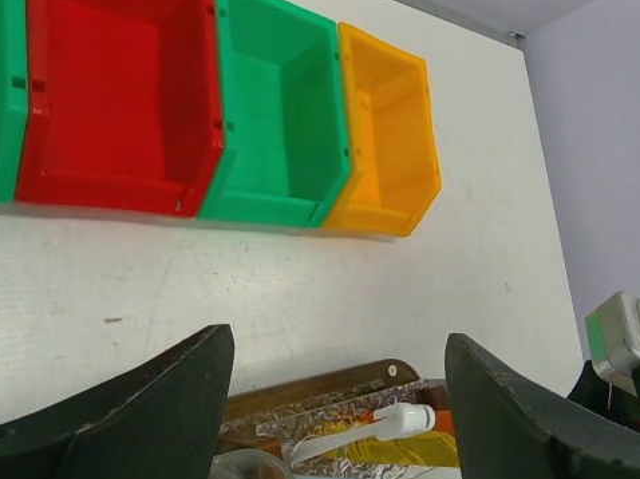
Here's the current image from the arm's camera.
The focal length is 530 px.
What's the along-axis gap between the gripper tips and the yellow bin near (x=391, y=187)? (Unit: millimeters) About 359 mm.
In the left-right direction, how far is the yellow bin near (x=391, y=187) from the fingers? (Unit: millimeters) Probably 40 mm to the right.
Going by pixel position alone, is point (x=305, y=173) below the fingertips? No.
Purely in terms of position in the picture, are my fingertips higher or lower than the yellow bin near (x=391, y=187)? The fingertips are lower in the picture.
